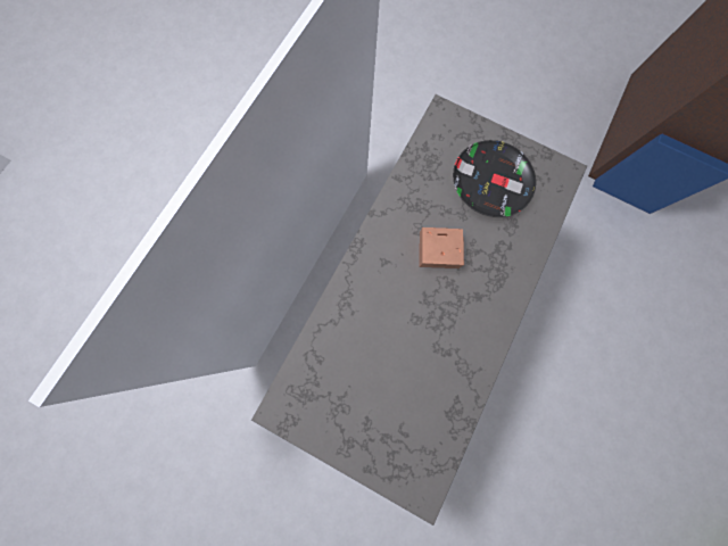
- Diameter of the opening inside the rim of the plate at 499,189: 244 mm
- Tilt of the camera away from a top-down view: 12 deg
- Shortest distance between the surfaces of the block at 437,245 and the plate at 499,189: 80 mm
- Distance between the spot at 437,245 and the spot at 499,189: 288 mm
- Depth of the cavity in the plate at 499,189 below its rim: 19 mm
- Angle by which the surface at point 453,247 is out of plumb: 86 deg
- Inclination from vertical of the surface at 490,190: 90 deg
